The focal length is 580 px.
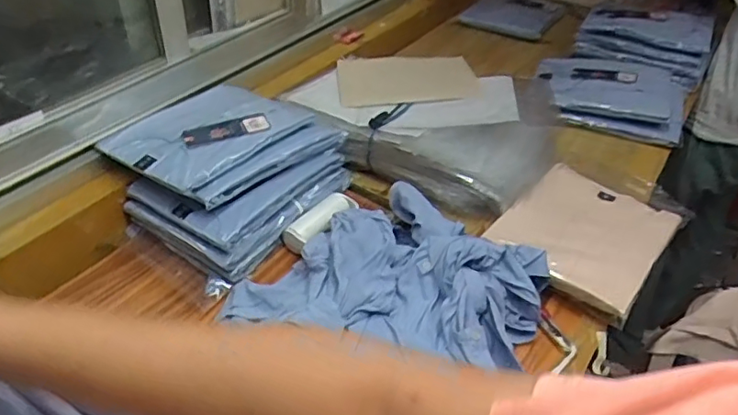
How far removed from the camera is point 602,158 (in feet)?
3.842

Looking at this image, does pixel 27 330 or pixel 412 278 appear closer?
pixel 27 330

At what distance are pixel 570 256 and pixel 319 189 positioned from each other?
368 mm

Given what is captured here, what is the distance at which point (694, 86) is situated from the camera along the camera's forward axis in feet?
4.165

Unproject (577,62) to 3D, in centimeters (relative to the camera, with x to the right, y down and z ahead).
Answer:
(45.7, -31.7, 126.2)

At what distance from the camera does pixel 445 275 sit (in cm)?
71.7

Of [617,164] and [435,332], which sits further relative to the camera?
[617,164]

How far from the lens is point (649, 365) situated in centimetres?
99.5

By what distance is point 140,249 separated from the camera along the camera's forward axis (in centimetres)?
78.3

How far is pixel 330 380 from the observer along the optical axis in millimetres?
313

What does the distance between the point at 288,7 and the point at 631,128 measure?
705 mm

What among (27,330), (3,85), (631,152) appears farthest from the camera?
(631,152)

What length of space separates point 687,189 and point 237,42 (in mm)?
1100

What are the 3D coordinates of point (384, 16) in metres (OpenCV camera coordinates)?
(0.035, -0.441, 1.334)

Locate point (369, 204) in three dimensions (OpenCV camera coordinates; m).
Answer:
(0.001, -0.005, 0.940)

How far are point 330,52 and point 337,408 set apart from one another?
101.4cm

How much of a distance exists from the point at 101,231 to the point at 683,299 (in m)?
2.098

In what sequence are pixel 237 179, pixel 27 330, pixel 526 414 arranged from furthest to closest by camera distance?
pixel 237 179 → pixel 27 330 → pixel 526 414

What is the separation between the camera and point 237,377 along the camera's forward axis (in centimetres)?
31.2

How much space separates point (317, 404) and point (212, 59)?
2.662ft

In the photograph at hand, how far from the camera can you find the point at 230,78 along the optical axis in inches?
41.21

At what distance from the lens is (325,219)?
808 millimetres

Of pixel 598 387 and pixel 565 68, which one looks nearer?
pixel 598 387
